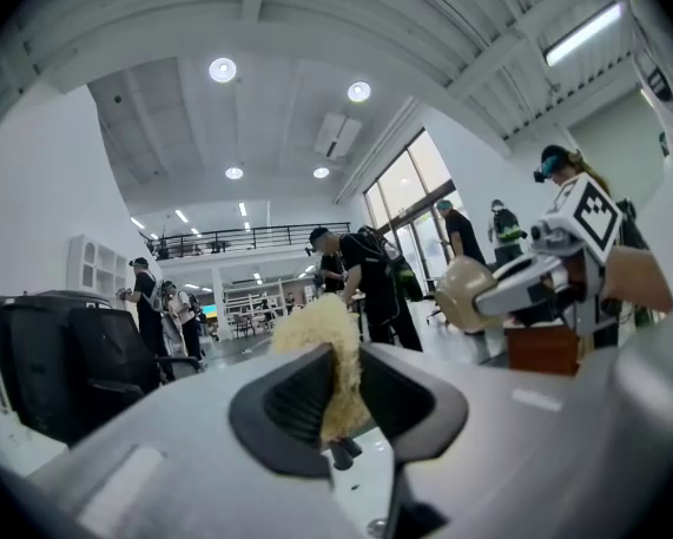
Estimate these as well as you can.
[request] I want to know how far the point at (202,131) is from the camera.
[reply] 3.369 m
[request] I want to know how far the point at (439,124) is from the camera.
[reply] 2.899 m
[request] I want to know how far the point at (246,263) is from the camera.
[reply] 5.252 m
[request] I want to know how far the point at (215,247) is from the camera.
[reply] 5.420 m
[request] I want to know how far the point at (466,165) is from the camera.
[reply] 2.701 m
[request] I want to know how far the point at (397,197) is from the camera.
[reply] 5.074 m
